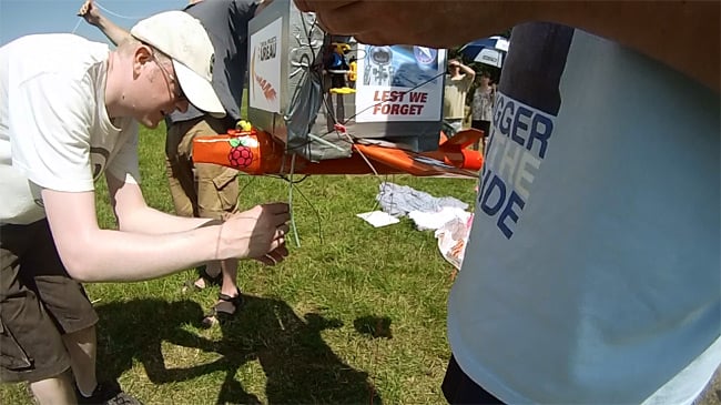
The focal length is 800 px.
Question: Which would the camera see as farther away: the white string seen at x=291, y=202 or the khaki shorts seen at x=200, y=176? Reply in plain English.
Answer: Depth comparison of the white string seen at x=291, y=202 and the khaki shorts seen at x=200, y=176: the farther is the khaki shorts.

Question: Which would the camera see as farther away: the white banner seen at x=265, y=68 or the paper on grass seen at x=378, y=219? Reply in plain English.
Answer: Depth comparison of the white banner seen at x=265, y=68 and the paper on grass seen at x=378, y=219: the farther is the paper on grass.

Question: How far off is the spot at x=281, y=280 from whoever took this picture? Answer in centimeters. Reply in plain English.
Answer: The spot at x=281, y=280 lies at roughly 333.9 centimeters from the camera.

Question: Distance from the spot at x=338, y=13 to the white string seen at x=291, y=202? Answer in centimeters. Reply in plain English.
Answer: Measured point to point, the white string seen at x=291, y=202 and the spot at x=338, y=13 are 100.8 centimeters apart.

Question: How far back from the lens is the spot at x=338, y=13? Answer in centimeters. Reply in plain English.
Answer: Along the camera's viewing axis, the spot at x=338, y=13 is 105.8 centimeters out.

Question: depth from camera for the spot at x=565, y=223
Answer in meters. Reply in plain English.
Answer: The spot at x=565, y=223 has a depth from the camera of 1.138 meters.

